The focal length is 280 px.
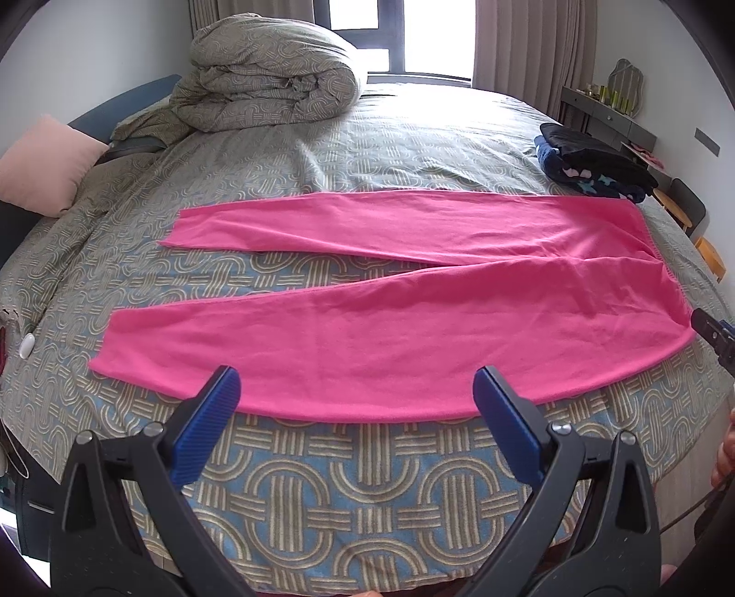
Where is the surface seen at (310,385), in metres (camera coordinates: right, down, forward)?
(-0.034, 0.071, 0.203)

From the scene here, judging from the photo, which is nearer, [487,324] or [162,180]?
[487,324]

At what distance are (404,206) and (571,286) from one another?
228 mm

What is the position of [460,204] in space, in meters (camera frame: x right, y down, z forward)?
(0.143, -0.120, 0.356)

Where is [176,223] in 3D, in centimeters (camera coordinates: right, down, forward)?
(-30.4, -11.6, 39.9)

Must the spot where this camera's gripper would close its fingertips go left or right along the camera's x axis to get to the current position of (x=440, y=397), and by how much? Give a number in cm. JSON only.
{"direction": "right", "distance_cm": 6.1}

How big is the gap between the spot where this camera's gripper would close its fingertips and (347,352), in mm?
88

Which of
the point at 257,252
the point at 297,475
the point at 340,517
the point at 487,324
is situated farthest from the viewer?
the point at 257,252

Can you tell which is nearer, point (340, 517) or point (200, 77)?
point (340, 517)

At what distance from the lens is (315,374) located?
8.17 inches

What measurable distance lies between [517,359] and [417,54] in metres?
2.56

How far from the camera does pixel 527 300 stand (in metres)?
0.23

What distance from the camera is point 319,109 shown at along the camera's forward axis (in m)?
0.66

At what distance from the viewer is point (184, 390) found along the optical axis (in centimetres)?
20.8

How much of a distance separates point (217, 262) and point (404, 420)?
11.19 inches

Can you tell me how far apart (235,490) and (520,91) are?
273.2 cm

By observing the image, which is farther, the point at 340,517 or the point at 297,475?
the point at 297,475

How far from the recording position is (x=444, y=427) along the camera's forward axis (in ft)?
0.58

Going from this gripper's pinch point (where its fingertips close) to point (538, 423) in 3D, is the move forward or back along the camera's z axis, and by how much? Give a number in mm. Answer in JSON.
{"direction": "back", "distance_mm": 61}

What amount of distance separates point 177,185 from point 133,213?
11.6cm

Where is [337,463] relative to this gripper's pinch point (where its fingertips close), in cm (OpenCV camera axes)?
(-1.2, 8.3, 3.6)

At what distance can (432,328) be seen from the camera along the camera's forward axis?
0.22 metres

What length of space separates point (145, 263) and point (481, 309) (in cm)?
45.5

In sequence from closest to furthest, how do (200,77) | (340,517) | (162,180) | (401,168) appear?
(340,517)
(401,168)
(162,180)
(200,77)

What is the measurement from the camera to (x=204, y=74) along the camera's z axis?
2.004ft

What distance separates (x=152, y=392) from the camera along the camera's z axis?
21.0 cm

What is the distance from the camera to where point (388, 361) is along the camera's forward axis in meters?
0.21
